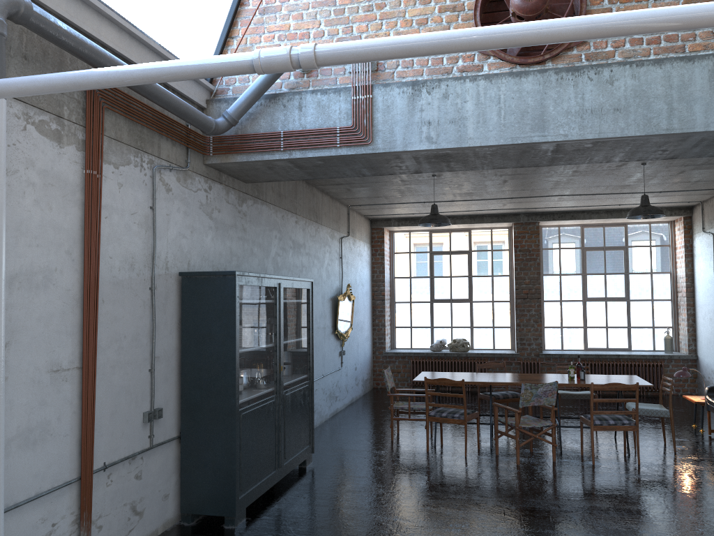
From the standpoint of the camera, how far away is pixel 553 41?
2.51 metres

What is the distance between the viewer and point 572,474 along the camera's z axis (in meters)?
7.07

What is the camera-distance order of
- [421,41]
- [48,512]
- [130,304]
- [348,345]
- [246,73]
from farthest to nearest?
[348,345]
[130,304]
[48,512]
[246,73]
[421,41]

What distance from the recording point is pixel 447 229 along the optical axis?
14761 millimetres

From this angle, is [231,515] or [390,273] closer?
[231,515]

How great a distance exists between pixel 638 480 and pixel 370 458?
10.3 ft

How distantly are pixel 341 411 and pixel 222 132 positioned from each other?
6.61 meters

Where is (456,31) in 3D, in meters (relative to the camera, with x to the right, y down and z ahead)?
(0.41, -0.98, 2.57)

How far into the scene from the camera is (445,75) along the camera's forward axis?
5.90 m

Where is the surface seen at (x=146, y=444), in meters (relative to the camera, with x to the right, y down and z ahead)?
(-1.77, 1.49, 5.22)

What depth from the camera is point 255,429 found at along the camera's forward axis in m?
6.01

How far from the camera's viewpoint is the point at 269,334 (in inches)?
255

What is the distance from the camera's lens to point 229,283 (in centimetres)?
562

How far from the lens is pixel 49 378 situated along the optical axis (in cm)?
412

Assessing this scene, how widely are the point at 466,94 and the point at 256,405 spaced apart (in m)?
3.58

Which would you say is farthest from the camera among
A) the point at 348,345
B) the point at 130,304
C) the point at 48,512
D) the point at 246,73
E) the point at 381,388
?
the point at 381,388

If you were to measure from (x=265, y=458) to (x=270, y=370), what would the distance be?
887mm

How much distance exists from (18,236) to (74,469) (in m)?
1.68

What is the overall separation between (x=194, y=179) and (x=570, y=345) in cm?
1057

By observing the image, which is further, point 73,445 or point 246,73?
point 73,445

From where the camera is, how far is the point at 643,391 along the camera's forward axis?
1275 cm

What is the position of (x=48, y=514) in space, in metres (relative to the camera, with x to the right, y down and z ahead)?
(-2.04, 1.62, 4.08)

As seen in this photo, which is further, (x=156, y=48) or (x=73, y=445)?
(x=156, y=48)
